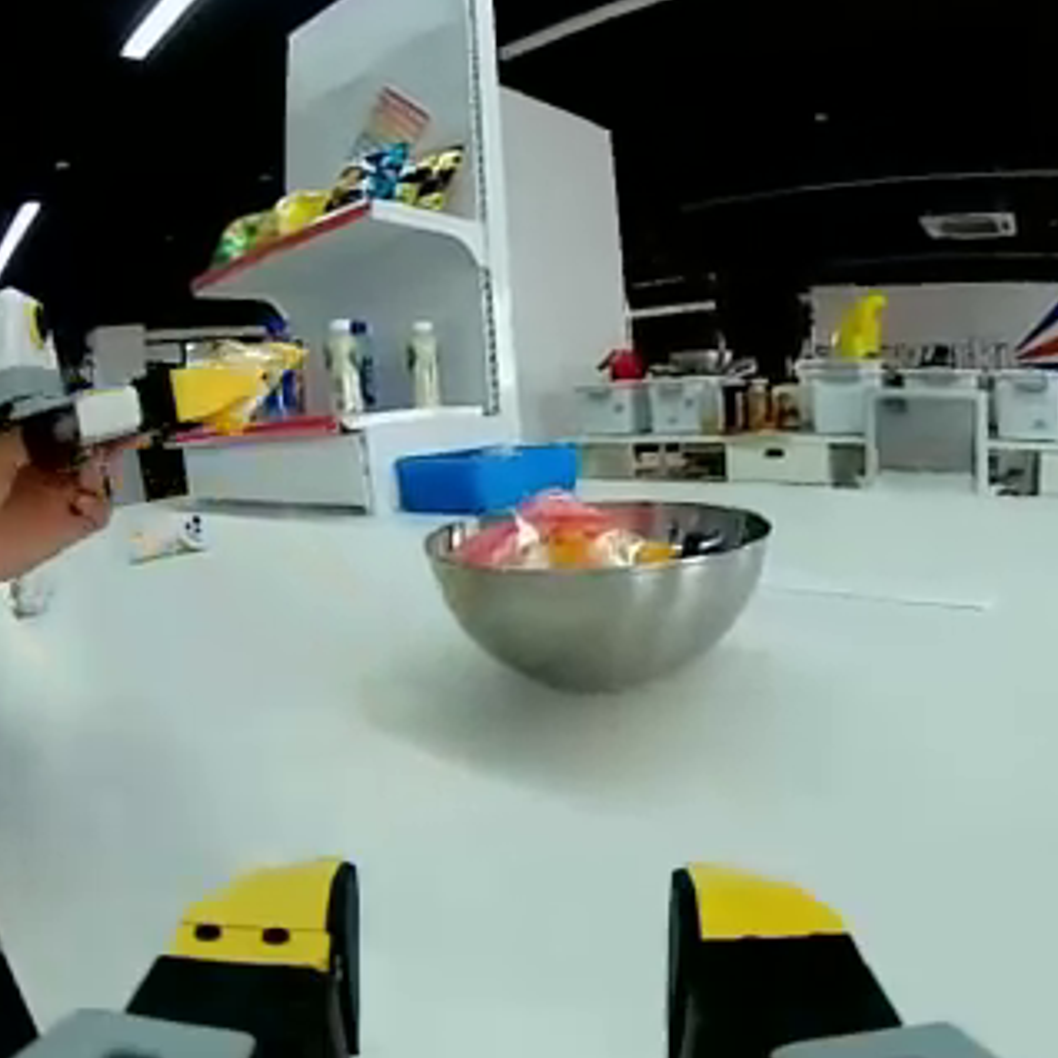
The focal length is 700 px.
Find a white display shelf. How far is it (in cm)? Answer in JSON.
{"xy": [407, 231], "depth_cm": 117.5}
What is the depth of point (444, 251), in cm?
128.1
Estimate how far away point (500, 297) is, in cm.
134.2
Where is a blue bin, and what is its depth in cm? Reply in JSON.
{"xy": [500, 477], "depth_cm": 108.7}
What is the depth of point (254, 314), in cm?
587.2
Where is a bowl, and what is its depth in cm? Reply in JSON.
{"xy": [600, 597], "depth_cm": 31.7}
